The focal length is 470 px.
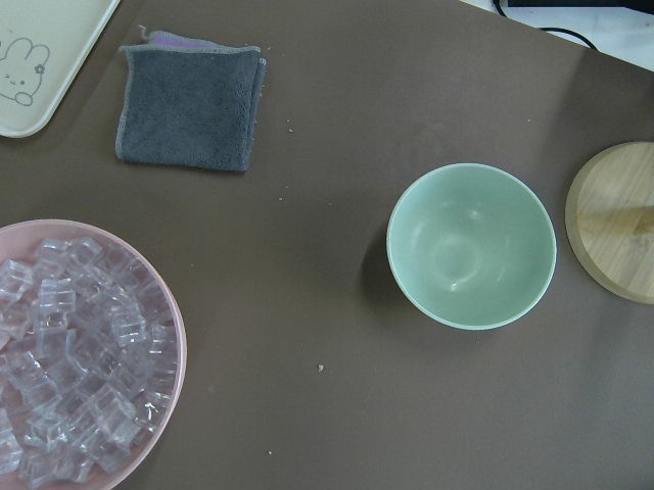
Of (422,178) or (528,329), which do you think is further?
(528,329)

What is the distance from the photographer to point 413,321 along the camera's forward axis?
1.376 feet

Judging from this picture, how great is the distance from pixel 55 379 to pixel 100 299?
73mm

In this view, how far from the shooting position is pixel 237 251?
43.0cm

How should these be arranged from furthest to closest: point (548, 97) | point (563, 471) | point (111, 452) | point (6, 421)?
point (548, 97) → point (563, 471) → point (6, 421) → point (111, 452)

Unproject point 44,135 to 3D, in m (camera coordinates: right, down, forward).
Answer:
(-0.270, -0.103, 0.450)

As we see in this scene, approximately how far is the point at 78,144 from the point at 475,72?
15.27 inches

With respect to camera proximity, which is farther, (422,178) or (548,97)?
(548,97)

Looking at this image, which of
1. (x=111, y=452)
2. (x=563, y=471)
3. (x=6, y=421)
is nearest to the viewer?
(x=111, y=452)

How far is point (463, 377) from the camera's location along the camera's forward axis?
41.1 cm

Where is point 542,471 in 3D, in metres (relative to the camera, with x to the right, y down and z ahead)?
(0.181, 0.192, 0.397)

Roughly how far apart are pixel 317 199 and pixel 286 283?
0.083 metres

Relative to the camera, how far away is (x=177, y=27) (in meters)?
0.468

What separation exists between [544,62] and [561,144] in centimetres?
8.5

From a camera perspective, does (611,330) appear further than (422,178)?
Yes

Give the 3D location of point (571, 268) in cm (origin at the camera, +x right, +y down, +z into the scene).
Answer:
(22.1, 2.3, 42.7)

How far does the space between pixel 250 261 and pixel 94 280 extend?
0.128m

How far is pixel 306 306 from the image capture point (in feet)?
1.384

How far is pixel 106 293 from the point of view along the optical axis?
0.364 m

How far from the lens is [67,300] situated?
0.371 meters

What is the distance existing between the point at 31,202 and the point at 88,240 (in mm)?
138

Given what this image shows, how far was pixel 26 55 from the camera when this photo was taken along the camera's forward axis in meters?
0.462

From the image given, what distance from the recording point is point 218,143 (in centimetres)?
43.5
